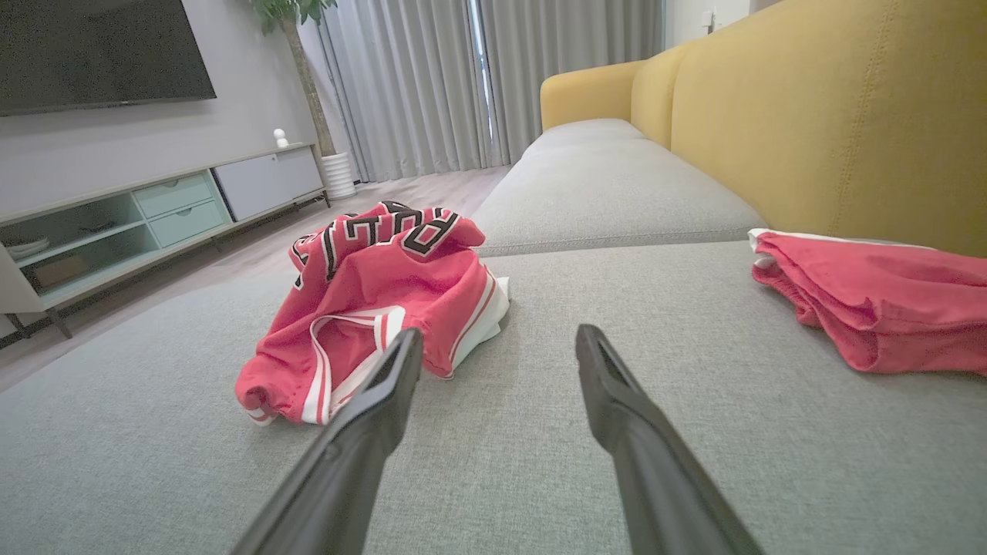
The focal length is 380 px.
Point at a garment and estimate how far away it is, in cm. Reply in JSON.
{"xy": [395, 276], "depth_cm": 27.2}
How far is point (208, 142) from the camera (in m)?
2.381
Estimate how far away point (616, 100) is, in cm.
241.4
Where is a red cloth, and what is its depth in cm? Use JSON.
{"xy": [892, 297], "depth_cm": 21.4}
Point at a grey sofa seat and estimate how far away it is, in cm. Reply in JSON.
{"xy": [604, 193], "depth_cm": 72.2}
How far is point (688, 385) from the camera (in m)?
0.234
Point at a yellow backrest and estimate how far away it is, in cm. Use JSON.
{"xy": [830, 93], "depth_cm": 48.1}
